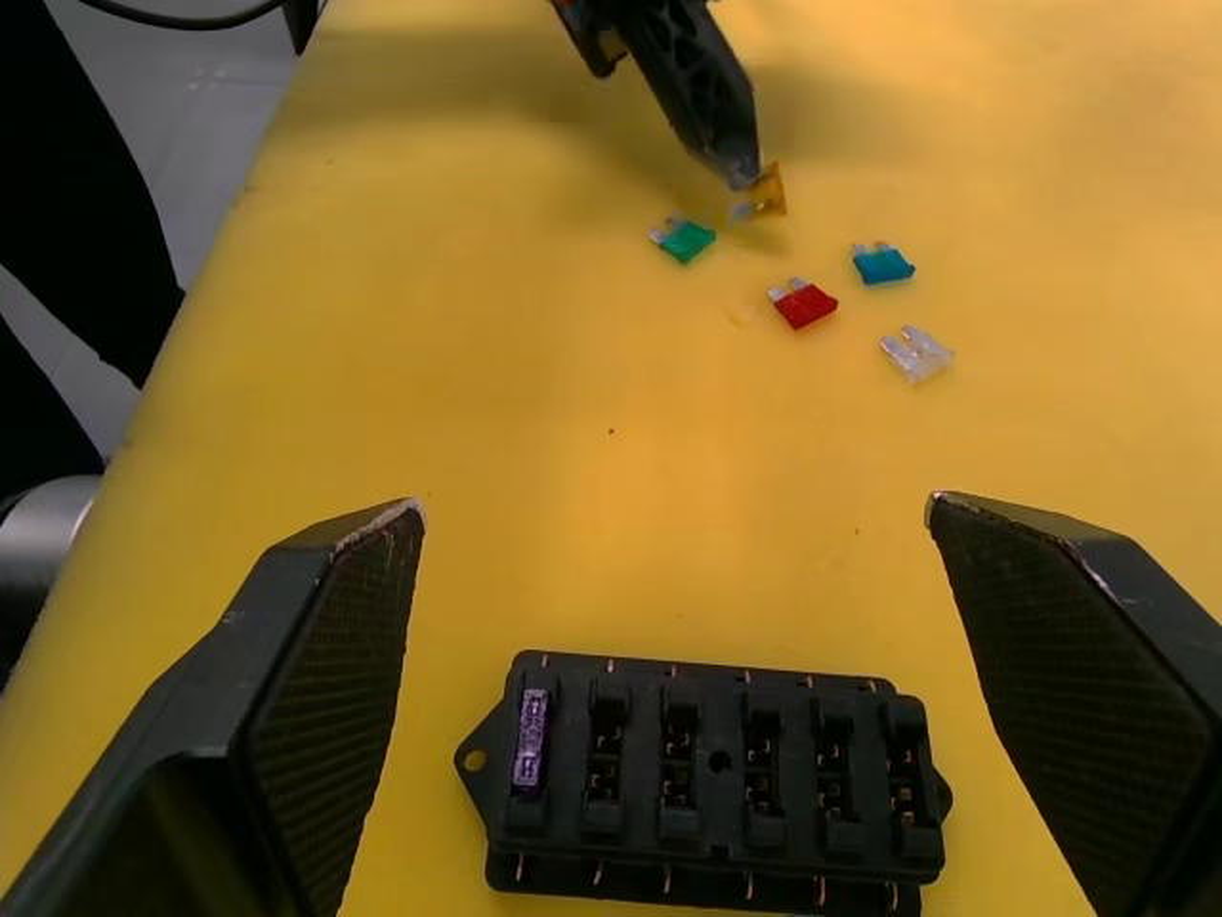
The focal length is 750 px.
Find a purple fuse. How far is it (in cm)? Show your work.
Position in the image: (531, 738)
Opposite edges: (524, 791), (537, 689)
Size in the image = √((537 − 524)² + (791 − 689)²) = 103 px
Actual size ≈ 1.9 cm
Depth = focal length × actual size ÷ size in the image = 750 × 1.9 ÷ 103 = 13.8 cm
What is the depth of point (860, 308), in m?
0.251
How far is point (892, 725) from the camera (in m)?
0.152
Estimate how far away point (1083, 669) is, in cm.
7.1
